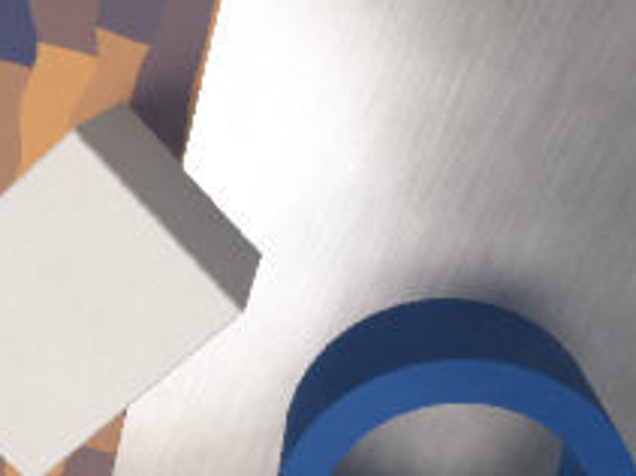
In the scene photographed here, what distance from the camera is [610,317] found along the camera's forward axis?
0.29 meters

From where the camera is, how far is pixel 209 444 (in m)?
0.30

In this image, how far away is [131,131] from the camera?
257mm

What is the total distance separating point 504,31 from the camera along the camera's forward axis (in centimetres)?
26.5

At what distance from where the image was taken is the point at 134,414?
299 millimetres

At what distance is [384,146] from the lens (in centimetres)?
27.4

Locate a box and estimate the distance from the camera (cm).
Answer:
[73,293], 23.2 cm
